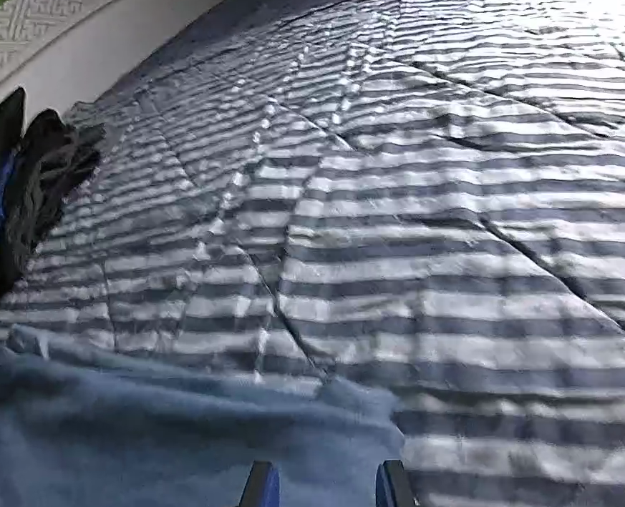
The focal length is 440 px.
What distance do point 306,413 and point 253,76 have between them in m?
0.411

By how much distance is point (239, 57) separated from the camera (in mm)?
550

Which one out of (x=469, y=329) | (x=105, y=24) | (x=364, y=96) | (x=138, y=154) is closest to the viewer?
(x=469, y=329)

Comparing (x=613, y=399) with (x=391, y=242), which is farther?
(x=391, y=242)

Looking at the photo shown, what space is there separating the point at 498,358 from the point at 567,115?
0.170m

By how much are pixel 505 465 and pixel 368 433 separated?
51mm

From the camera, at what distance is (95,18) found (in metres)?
0.866

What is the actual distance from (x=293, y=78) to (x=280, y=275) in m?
0.247

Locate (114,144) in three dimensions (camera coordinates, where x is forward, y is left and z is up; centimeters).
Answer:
(52.9, 25.8, 15.6)

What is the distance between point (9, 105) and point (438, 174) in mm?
486

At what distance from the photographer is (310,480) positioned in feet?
0.435

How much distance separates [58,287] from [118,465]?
8.65 inches

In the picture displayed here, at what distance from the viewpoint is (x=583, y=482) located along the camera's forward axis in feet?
0.365

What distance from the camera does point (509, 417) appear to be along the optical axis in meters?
0.140

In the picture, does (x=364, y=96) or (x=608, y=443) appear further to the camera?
(x=364, y=96)

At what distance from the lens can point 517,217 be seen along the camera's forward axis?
0.198 meters

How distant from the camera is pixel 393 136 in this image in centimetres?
26.6

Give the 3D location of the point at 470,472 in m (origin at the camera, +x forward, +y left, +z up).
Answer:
(0.130, -0.055, -0.074)

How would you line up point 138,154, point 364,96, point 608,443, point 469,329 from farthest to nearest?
point 138,154
point 364,96
point 469,329
point 608,443

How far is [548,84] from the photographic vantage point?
251mm

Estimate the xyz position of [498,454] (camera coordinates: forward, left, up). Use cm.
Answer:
(13.2, -6.6, -6.8)

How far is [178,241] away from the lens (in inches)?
11.69

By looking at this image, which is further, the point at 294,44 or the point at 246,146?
the point at 294,44
